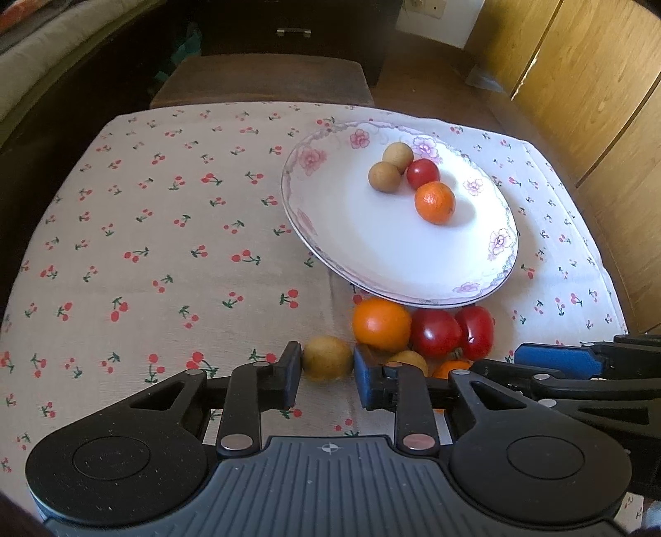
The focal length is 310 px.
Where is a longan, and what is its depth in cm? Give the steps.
Position in the image: (328, 357)
Edges: (327, 336), (327, 381)
Span in the image = 381 - 336 = 45 px
Actual span ≈ 2.3 cm
Distance from the camera = focal length · actual span / span in the image = 310 · 2.3 / 45 = 15.8 cm
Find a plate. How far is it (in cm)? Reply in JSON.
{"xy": [372, 255], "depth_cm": 21.2}
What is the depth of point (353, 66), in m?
0.38
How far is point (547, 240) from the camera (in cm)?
26.0
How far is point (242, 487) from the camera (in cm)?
4.5
